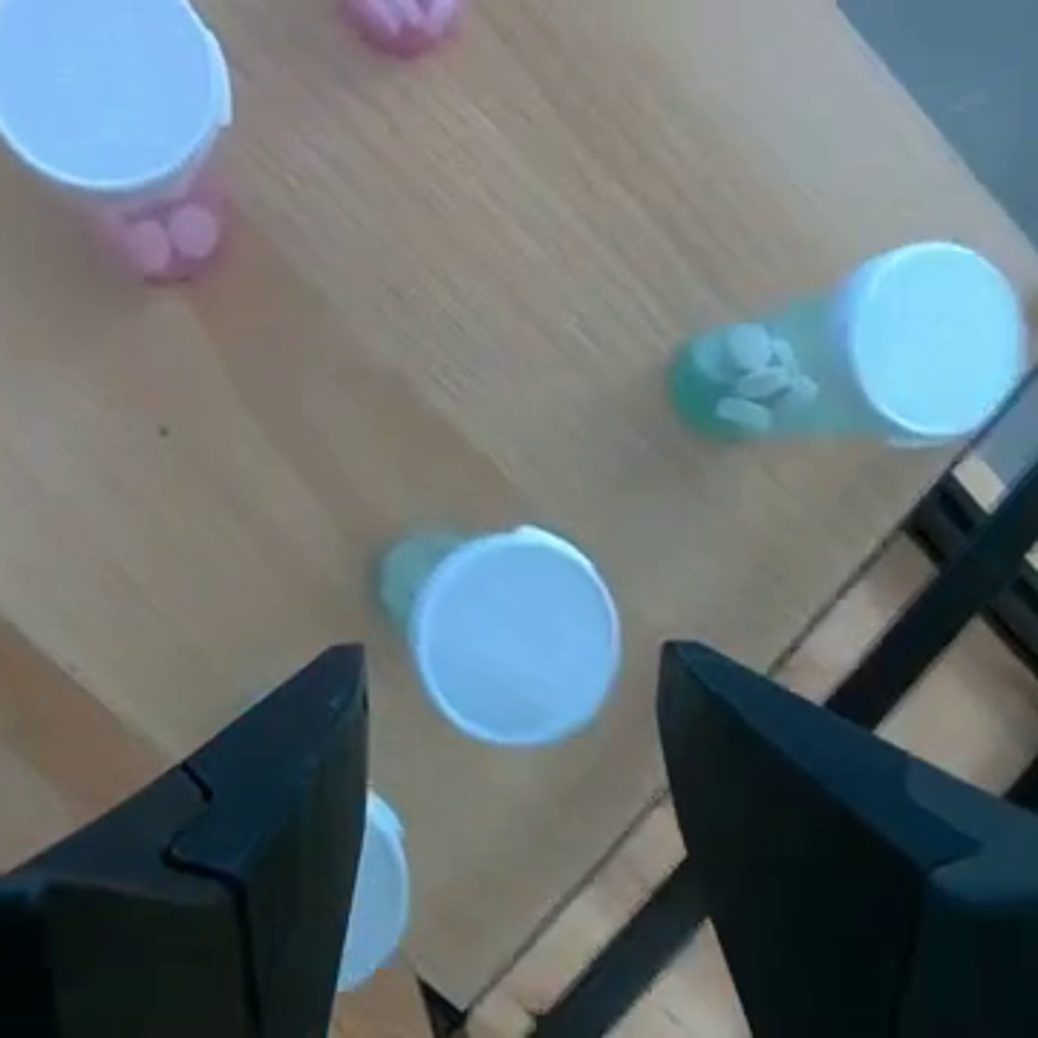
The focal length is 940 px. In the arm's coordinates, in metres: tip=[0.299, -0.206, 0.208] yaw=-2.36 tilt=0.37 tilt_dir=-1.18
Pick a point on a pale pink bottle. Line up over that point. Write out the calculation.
Pale pink bottle: pixel (105, 73)
Going straight down, the gripper lands at: (515, 667)
Gap right in the picture ≈ -0.049 m
Gap up in the picture ≈ 0.068 m
Picture right, in the arm's axes = (cos(yaw), sin(yaw)) = (cos(-2.36), sin(-2.36)) = (-0.710, -0.704)
Picture up, in the arm's axes = (-sin(yaw), cos(yaw)) = (0.704, -0.710)
Move = gap right · picture right + gap up · picture up = -0.049 · (-0.710, -0.704) + 0.068 · (0.704, -0.710) = (0.083, -0.014) m
New position = tip + move = (0.299, -0.206) + (0.083, -0.014) = (0.382, -0.220) m
Length of the move = √(0.083² + (-0.014)²) = 0.084 m
Lined up before the move (within 0.02 m)? 0.084 ≥ 0.02, so no
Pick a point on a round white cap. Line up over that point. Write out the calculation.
Round white cap: pixel (514, 621)
Going straight down, the gripper lands at: (515, 667)
Gap right in the picture ≈ 0.000 m
Gap up in the picture ≈ 0.006 m
Picture right, in the arm's axes = (cos(yaw), sin(yaw)) = (cos(-2.36), sin(-2.36)) = (-0.710, -0.704)
Picture up, in the arm's axes = (-sin(yaw), cos(yaw)) = (0.704, -0.710)
Move = gap right · picture right + gap up · picture up = 0.000 · (-0.710, -0.704) + 0.006 · (0.704, -0.710) = (0.004, -0.004) m
New position = tip + move = (0.299, -0.206) + (0.004, -0.004) = (0.303, -0.210) m
Length of the move = √(0.004² + (-0.004)²) = 0.006 m
Lined up before the move (within 0.02 m)? 0.006 < 0.02, so yes
